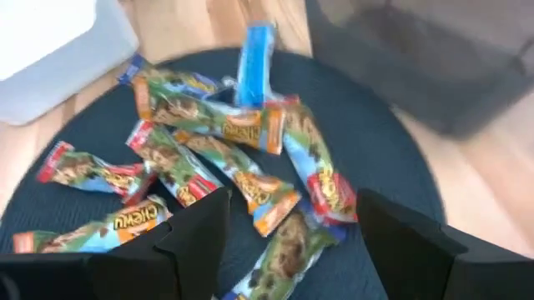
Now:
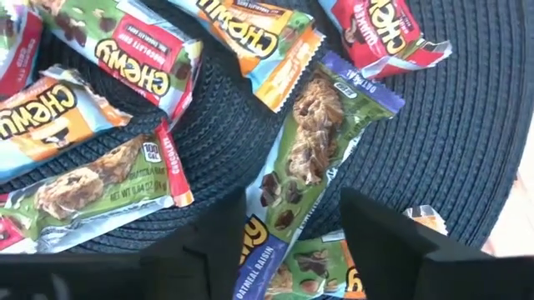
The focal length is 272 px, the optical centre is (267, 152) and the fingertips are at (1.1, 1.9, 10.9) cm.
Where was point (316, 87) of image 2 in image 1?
[293, 219]
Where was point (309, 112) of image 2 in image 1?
[286, 234]
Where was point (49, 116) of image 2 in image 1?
[141, 221]
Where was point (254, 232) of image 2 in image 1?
out of view
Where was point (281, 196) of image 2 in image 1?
[261, 283]
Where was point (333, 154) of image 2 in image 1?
[300, 263]
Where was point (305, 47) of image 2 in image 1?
[288, 202]
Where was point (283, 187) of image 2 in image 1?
[263, 278]
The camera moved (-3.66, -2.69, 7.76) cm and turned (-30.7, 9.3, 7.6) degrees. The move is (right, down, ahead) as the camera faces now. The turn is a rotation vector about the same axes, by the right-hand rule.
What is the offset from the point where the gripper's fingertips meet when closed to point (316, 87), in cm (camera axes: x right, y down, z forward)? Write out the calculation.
Same point in image 1: (293, 219)
Lens distortion: small
With the camera's turn undone = (293, 219) rotated by (30.7, -9.3, -7.6) degrees = (247, 69)
Parallax in x = 247 - 316 = -69 px
Pixels from centre = 247 - 267 = -20 px
Depth = (focal length × move right - pixels from centre × move ahead) / parallax = (272 × (-3.66) - (-20) × 7.76) / (-69) = (-995.52 - (-155.2)) / (-69) = -840.32 / (-69) = 12.2 cm
Right of the camera = (x - centre x) × depth / focal length = (316 - 267) × 12.2 / 272 = 2.2 cm
Down from the camera = (y - centre y) × depth / focal length = (87 - 152) × 12.2 / 272 = -2.9 cm
From the fingertips = (right, down, depth) - fingertips = (2.2, -2.9, 12.2) - (1.1, 1.9, 10.9) = (1.1, -4.8, 1.3) cm
If I closed now, would that point be between the fingertips? no
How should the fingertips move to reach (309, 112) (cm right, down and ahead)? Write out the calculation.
Same point in image 1: (286, 234)
Lens distortion: small
With the camera's turn undone = (286, 234) rotated by (30.7, -9.3, -7.6) degrees = (242, 84)
Parallax in x = 242 - 309 = -67 px
Pixels from centre = 242 - 267 = -25 px
Depth = (focal length × move right - pixels from centre × move ahead) / parallax = (272 × (-3.66) - (-25) × 7.76) / (-67) = (-995.52 - (-194)) / (-67) = -801.52 / (-67) = 12.0 cm
Right of the camera = (x - centre x) × depth / focal length = (309 - 267) × 12.0 / 272 = 1.9 cm
Down from the camera = (y - centre y) × depth / focal length = (112 - 152) × 12.0 / 272 = -1.8 cm
From the fingertips = (right, down, depth) - fingertips = (1.9, -1.8, 12.0) - (1.1, 1.9, 10.9) = (0.8, -3.7, 1.1) cm
If I closed now, would that point be between the fingertips? no
